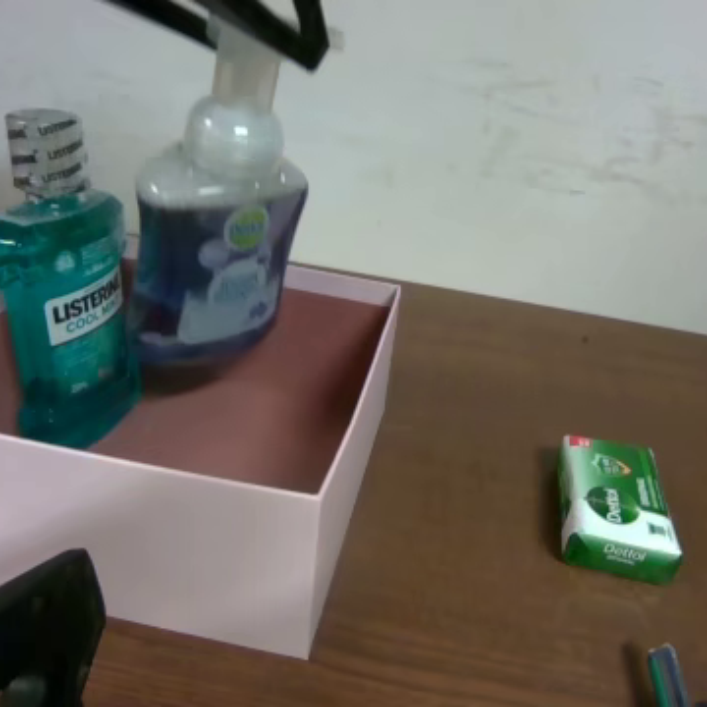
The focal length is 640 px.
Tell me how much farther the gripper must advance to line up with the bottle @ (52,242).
About 21.1 centimetres along the axis.
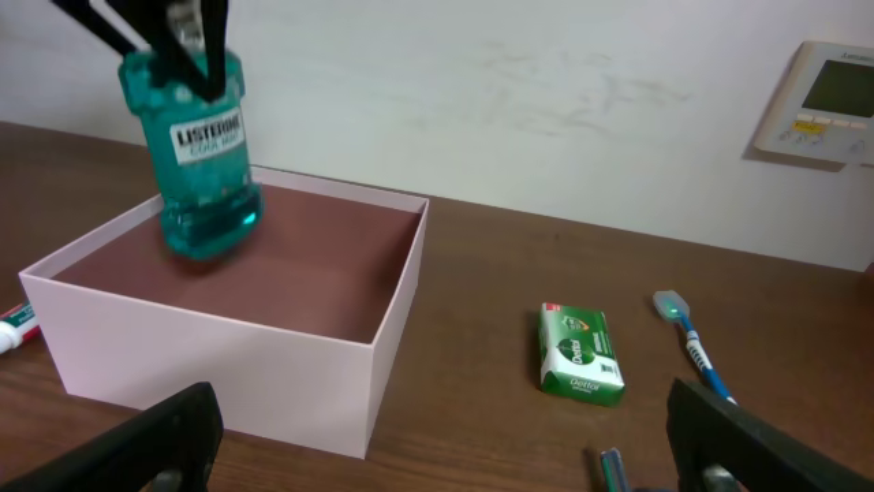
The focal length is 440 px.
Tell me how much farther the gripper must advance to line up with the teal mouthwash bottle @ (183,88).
About 20.1 centimetres along the axis.
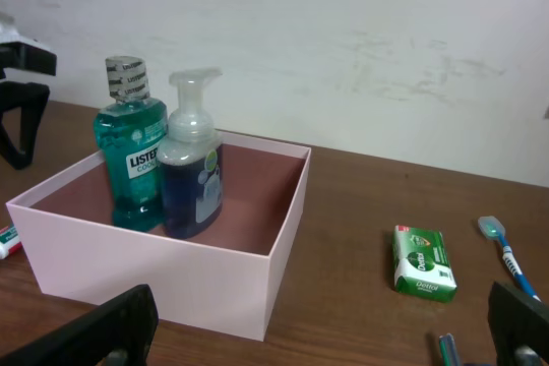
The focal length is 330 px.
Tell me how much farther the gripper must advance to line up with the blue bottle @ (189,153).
About 22.3 centimetres along the axis.
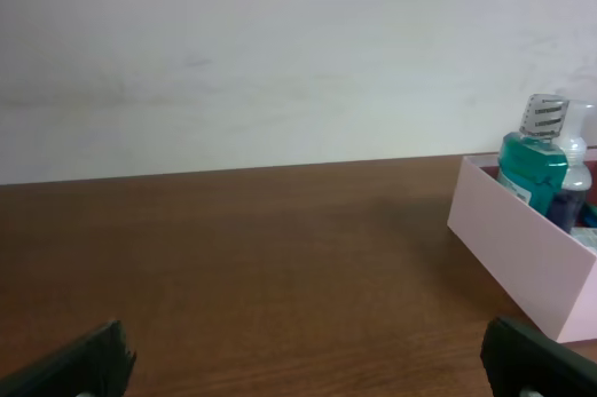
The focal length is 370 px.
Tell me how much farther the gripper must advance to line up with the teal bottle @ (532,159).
About 24.6 centimetres along the axis.
